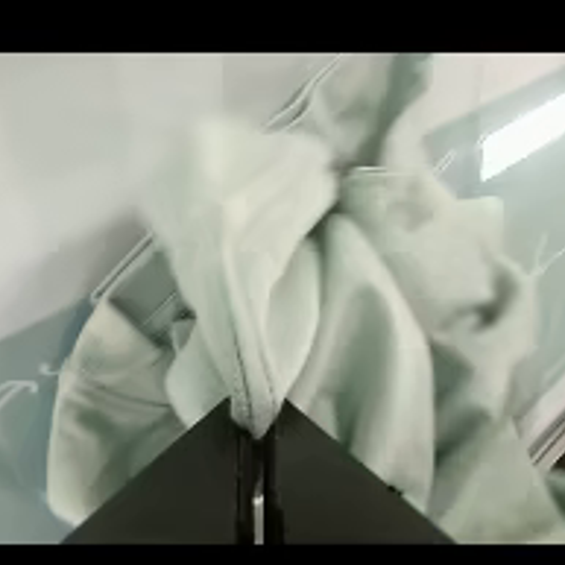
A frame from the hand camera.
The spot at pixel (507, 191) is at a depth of 0.418 metres.
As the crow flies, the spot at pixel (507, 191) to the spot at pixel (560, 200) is 0.083 metres.
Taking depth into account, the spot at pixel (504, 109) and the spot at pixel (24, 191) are 0.276 metres apart.
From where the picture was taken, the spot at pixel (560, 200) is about 0.480 metres away.
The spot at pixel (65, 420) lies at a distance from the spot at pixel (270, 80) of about 0.140 metres.
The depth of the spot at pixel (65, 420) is 0.237 metres.
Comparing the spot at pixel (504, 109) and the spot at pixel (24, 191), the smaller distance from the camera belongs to the spot at pixel (24, 191).
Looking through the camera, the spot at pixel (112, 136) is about 0.219 metres away.
